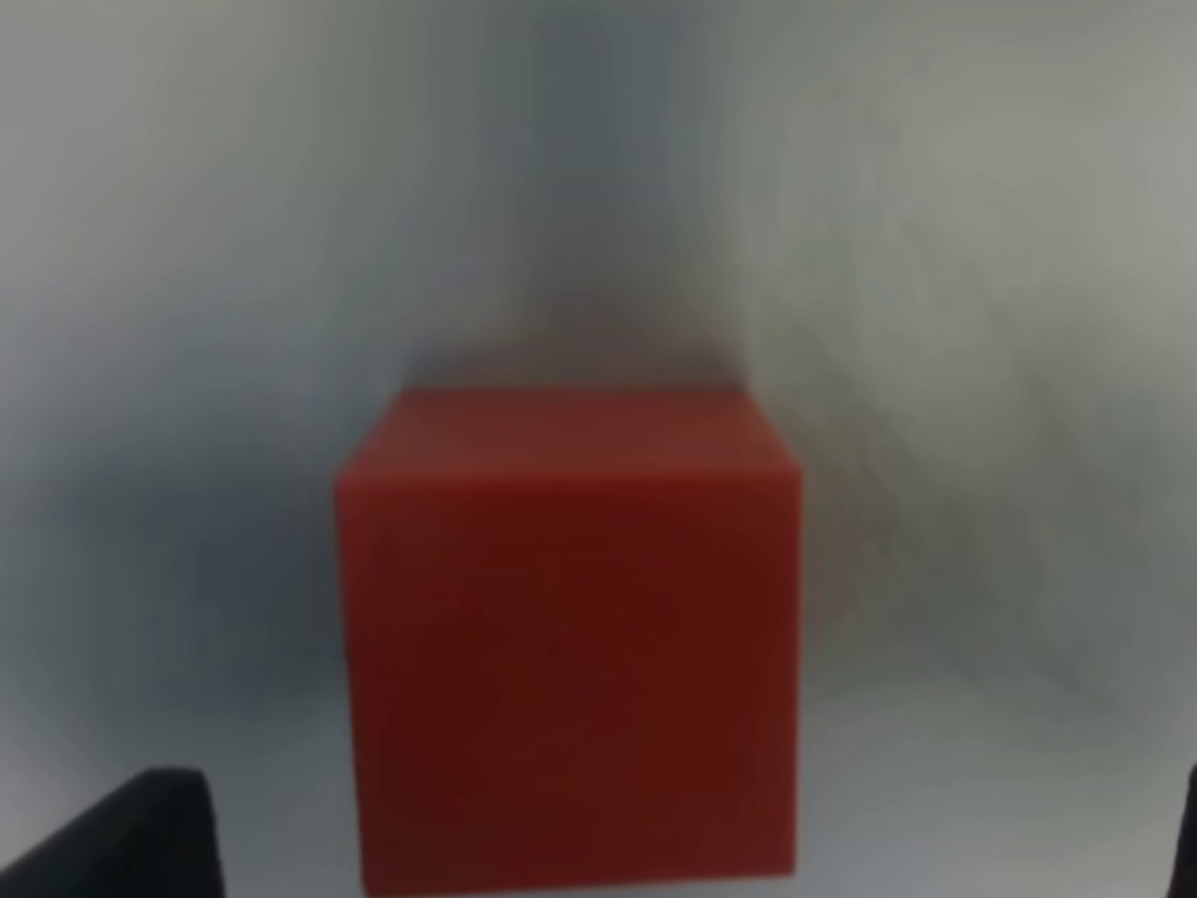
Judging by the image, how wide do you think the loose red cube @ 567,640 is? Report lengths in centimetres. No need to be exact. 4cm
